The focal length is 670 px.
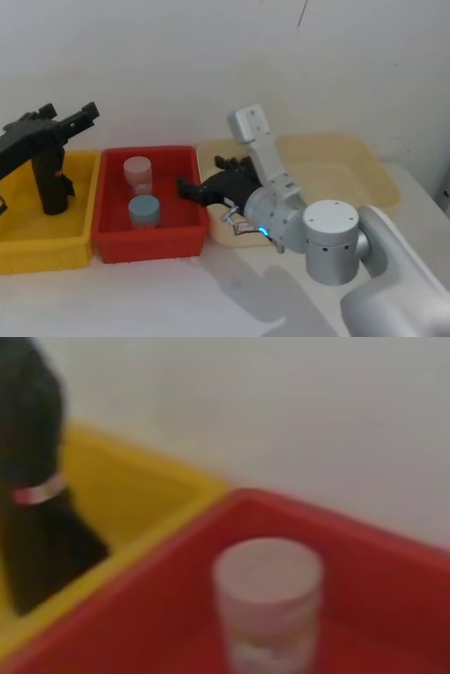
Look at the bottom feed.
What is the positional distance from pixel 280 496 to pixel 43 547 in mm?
133

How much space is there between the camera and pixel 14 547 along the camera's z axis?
380 mm

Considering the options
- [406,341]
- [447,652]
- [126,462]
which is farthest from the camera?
[126,462]

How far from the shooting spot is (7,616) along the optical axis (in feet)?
1.36

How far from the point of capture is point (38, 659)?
0.966 feet

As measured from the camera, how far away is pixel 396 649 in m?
0.37

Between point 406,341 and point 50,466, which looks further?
point 50,466

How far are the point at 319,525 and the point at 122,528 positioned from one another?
155 mm

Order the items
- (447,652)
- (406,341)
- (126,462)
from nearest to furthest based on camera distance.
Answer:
1. (406,341)
2. (447,652)
3. (126,462)

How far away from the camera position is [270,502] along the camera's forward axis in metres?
0.39

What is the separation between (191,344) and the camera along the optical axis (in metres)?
0.40

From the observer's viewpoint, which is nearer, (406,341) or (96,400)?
(406,341)

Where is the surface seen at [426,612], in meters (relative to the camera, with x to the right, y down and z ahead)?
(0.109, 0.057, 0.348)

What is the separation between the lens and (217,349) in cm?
39.0

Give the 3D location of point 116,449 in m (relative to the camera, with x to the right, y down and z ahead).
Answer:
(-0.066, -0.034, 0.445)

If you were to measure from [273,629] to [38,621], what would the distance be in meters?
0.10

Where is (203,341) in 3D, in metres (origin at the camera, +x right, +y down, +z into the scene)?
(-0.010, -0.091, 0.393)

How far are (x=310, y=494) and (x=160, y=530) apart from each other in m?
0.09

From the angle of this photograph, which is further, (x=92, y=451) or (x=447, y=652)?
(x=92, y=451)

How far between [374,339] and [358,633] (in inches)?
6.49

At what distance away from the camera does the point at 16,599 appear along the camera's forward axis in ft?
1.33

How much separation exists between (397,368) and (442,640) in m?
0.15

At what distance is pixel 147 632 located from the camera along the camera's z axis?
352 millimetres
